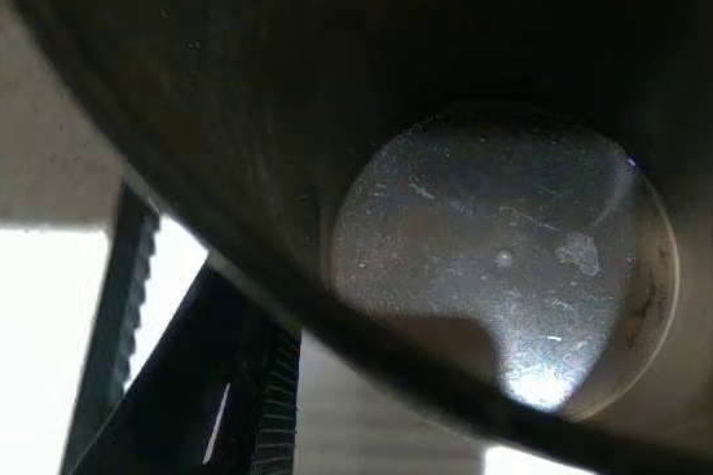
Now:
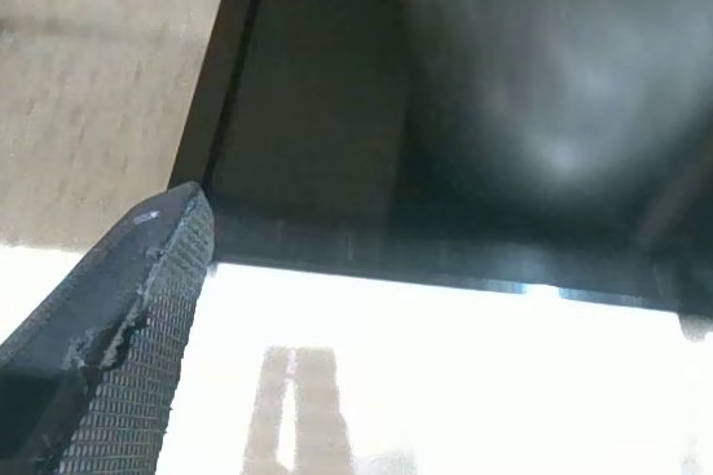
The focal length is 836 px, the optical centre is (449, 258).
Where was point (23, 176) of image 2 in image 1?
[13, 151]
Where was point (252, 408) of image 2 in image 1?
hidden
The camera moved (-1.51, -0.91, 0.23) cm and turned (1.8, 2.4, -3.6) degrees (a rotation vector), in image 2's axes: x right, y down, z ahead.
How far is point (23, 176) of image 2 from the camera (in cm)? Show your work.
Same point in image 1: (13, 151)
Lens distortion: small
With the camera's turn undone = (13, 151) rotated by (-1.8, -2.4, 3.6) degrees = (-24, 147)
Disparity in x = -24 − 23 = -47 px
Pixels from centre = -24 − 449 = -473 px
Depth = (focal length × move right − pixels from centre × move ahead) ÷ disparity = (836 × (-1.51) − (-473) × 0.23) ÷ (-47) = (-1262.36 − (-108.79)) ÷ (-47) = -1153.57 ÷ (-47) = 24.5 cm
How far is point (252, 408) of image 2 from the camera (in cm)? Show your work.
Same point in image 1: hidden, so can't triangulate
Estimated depth ≈ 19.4 cm
